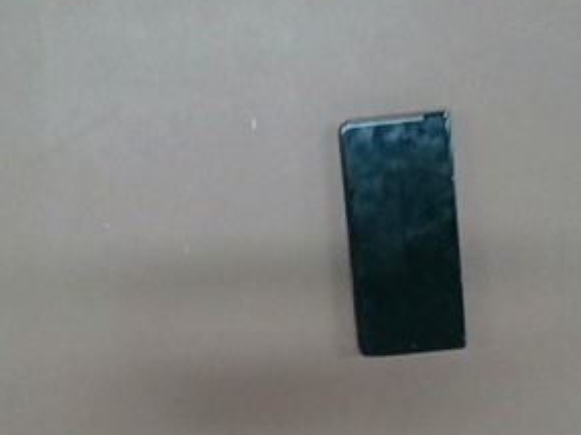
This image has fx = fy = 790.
The width of the phone at [405, 236] is 0.070 m.
From where the picture was taken, the phone at [405, 236] is about 0.516 m away.
The actual length of the phone at [405, 236] is close to 0.156 m.
